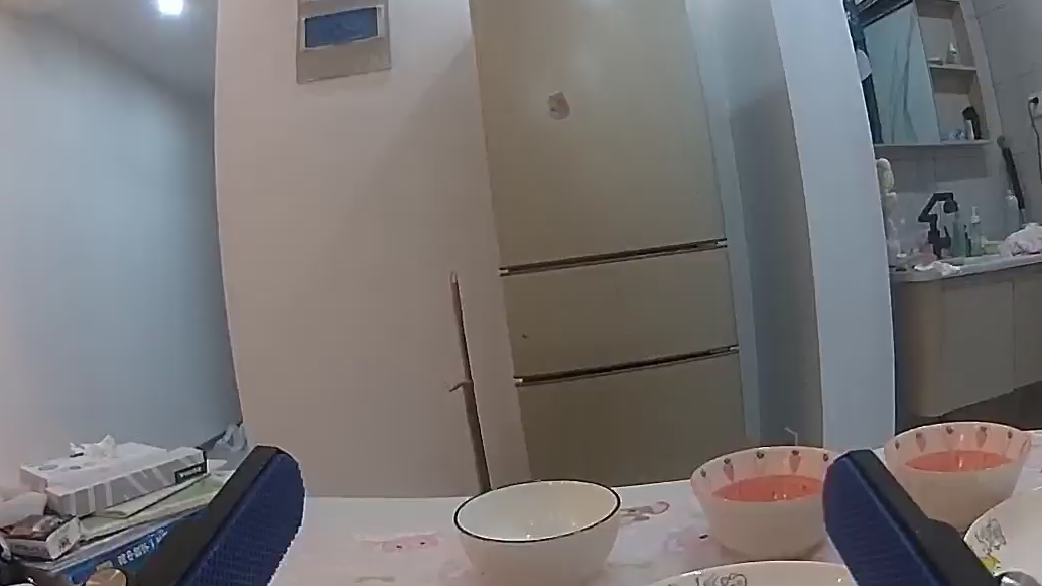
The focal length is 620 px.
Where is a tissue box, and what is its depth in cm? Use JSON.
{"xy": [110, 474], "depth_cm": 45.8}
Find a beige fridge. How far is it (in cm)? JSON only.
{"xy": [609, 220], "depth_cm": 136.5}
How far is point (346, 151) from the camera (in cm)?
181.7
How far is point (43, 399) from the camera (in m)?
1.957
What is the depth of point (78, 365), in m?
2.242
